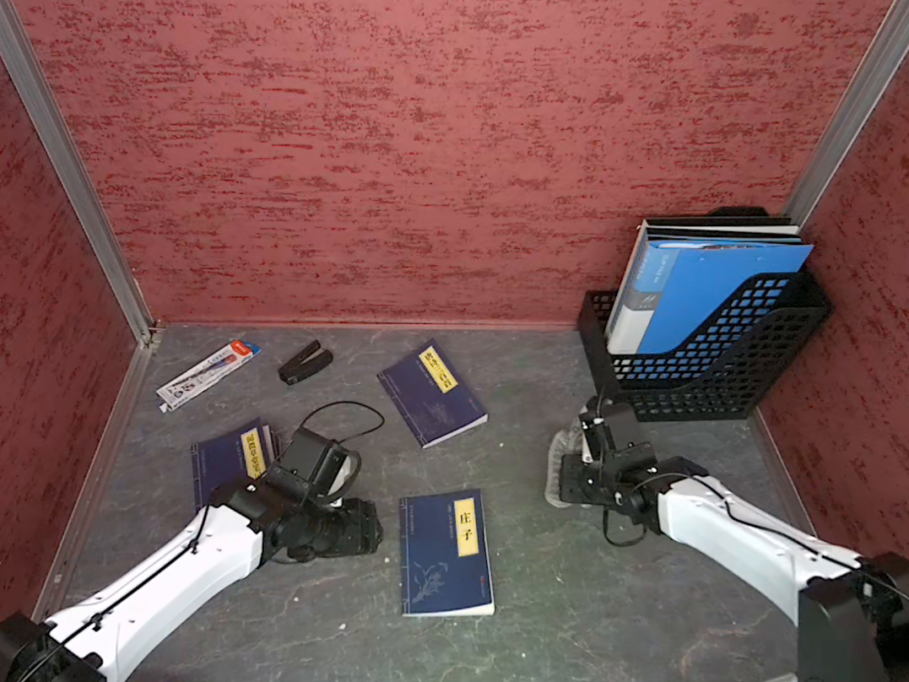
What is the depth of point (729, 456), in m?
1.049
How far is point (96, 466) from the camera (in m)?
1.086
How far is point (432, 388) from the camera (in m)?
1.119
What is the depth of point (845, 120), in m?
0.909
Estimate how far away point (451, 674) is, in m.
0.826
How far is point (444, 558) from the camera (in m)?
0.911
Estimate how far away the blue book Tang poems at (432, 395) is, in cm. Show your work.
Real size ≈ 12.9 cm
Edges: (402, 414), (462, 376)
Apparent size = √((462 − 402)² + (414 − 376)²) = 71 px
Focal length ≈ 610 px
Depth = focal length × real size ÷ apparent size = 610 × 12.9 ÷ 71 = 110.8 cm
